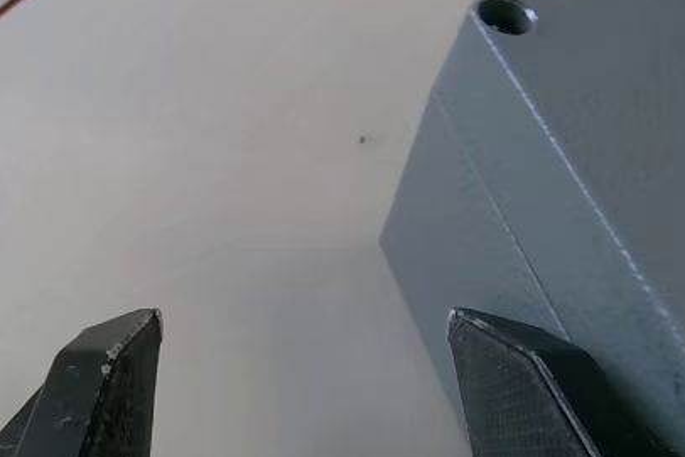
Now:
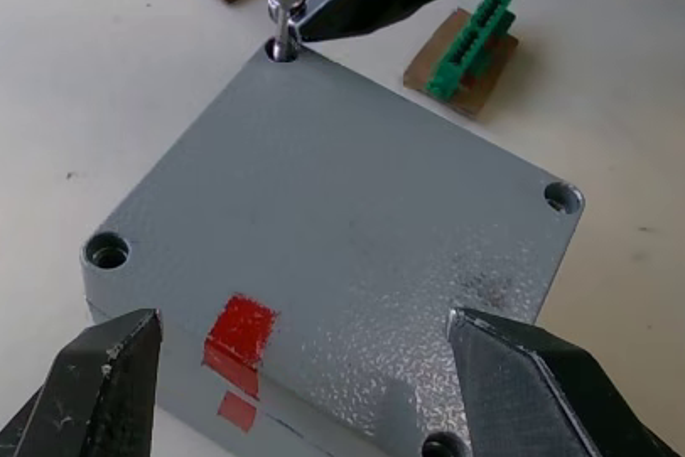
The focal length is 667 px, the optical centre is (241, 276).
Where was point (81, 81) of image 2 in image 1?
[384, 33]
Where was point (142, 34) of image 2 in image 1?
out of view
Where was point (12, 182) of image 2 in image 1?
[294, 138]
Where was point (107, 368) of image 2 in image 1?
on the gripper
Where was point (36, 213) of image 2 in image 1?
[320, 178]
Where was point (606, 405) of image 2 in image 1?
on the gripper
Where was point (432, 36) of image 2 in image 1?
out of view
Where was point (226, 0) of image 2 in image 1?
out of view
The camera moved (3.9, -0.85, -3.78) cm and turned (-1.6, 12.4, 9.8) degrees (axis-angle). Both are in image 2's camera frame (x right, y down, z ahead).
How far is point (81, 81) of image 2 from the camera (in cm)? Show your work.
Same point in image 1: (384, 33)
Lens distortion: small
Without the rotation = (384, 33) rotated by (1.6, -12.4, -9.8) degrees = (194, 7)
Disparity in x = 194 - 81 = 113 px
Pixels from centre = 194 - 241 = -47 px
Depth = (focal length * move right - pixels from centre * move ahead) / disparity = (667 * 3.9 - (-47) * (-3.78)) / 113 = (2601.3 - 177.66) / 113 = 2423.64 / 113 = 21.4 cm
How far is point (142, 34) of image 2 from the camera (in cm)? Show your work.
Same point in image 1: out of view, so can't triangulate
Depth: about 22.3 cm
